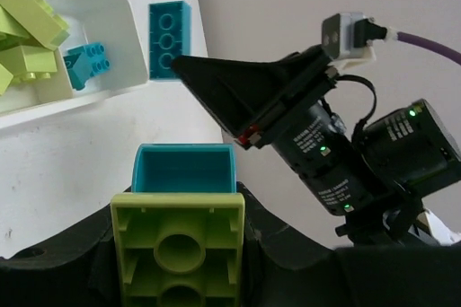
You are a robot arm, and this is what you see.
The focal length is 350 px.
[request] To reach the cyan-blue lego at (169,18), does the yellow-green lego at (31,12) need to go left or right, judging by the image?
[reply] right
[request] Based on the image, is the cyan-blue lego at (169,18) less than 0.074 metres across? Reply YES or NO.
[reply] YES
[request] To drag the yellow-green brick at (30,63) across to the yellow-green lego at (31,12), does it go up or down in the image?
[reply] up
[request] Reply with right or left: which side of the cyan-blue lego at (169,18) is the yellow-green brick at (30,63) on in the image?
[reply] left
